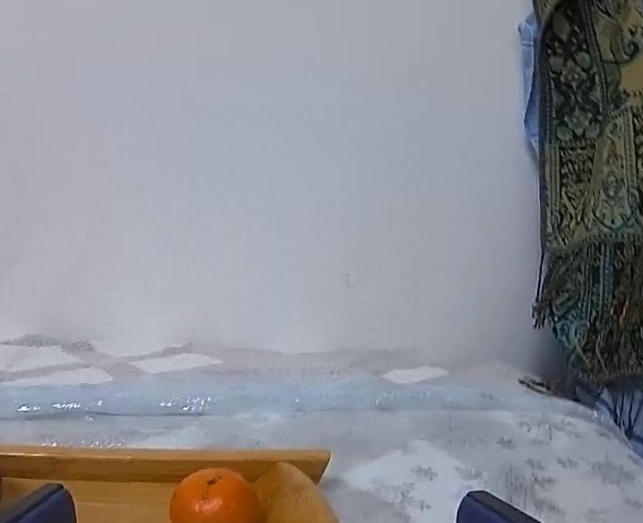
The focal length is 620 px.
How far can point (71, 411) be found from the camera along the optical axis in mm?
417

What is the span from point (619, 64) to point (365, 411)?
0.471 meters

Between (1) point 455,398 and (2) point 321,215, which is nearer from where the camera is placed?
(1) point 455,398

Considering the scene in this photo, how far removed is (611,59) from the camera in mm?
621

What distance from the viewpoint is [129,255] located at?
66.6 cm

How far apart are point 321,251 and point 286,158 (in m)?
0.110

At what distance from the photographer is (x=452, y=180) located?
0.692 metres

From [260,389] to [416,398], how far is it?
0.414ft

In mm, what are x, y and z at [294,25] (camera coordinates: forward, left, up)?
(644, 25, 260)

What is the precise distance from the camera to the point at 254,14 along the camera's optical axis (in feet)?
2.088

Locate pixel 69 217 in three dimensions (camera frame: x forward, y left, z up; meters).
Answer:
(0.651, 0.280, 0.055)

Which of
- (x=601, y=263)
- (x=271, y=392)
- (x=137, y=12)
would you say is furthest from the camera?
(x=137, y=12)

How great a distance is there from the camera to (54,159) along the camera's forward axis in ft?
2.093

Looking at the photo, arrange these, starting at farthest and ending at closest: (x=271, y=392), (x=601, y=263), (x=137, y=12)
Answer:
(x=137, y=12)
(x=601, y=263)
(x=271, y=392)

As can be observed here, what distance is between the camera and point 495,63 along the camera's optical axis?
0.674 metres

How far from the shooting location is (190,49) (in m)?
0.635

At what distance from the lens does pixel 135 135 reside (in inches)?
25.36

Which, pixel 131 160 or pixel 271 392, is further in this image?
pixel 131 160

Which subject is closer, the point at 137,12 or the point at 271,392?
the point at 271,392

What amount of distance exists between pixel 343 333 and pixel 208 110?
0.293 meters

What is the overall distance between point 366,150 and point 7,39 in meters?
0.428

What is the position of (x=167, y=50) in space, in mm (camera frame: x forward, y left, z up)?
(633, 162, 234)

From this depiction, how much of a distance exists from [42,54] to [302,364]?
0.445 meters
